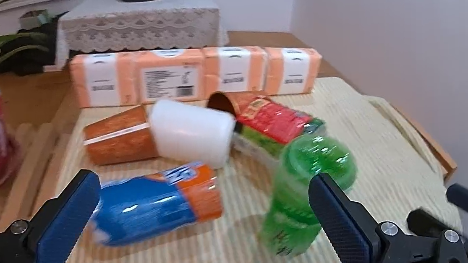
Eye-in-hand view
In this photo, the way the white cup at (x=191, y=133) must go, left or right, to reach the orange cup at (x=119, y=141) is left.
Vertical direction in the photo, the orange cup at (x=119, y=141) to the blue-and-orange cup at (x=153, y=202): down.
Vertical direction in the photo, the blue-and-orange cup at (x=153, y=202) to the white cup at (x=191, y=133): up.
